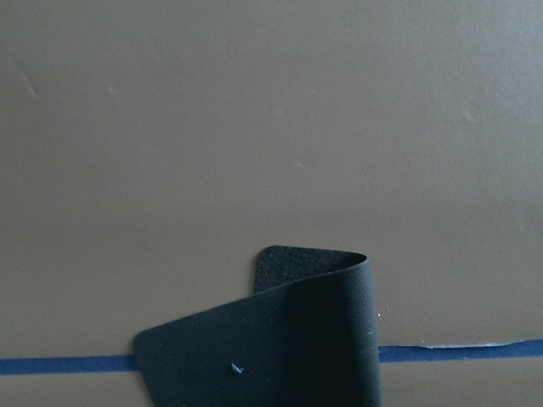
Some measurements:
Taking depth into account, pixel (465, 39) and pixel (306, 307) are 16 cm apart.
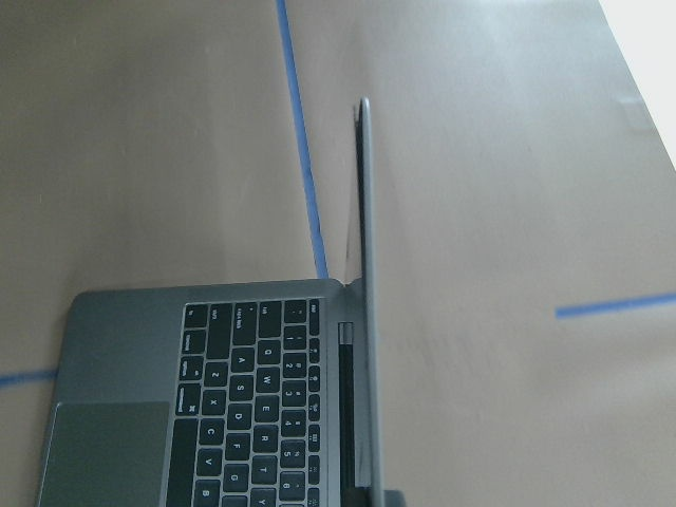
Taking depth into account, pixel (411, 330) and pixel (559, 306) are 14 cm apart.
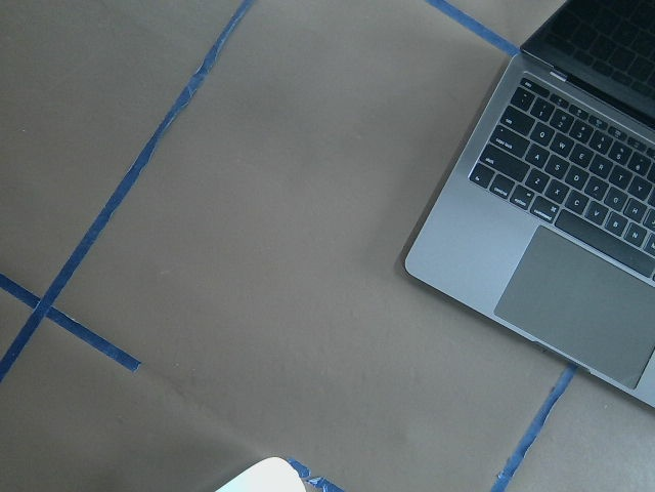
Taking depth into account, pixel (216, 93) and pixel (317, 363) are 24 cm apart.
